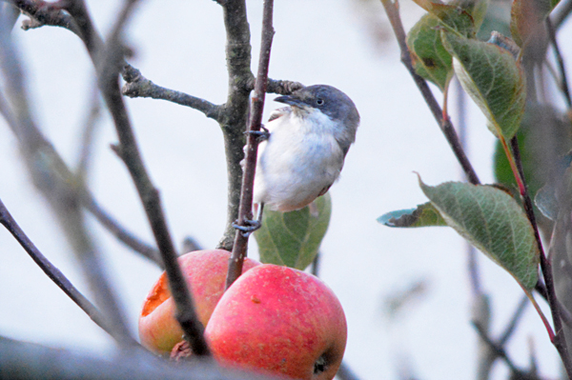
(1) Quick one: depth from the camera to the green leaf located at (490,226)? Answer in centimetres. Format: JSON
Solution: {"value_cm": 42.2}
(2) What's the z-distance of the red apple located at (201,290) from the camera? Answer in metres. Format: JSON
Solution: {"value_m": 0.462}
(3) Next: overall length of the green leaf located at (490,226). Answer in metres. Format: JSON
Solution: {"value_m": 0.067}
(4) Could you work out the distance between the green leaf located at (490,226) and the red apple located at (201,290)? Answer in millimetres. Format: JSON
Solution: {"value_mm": 145}
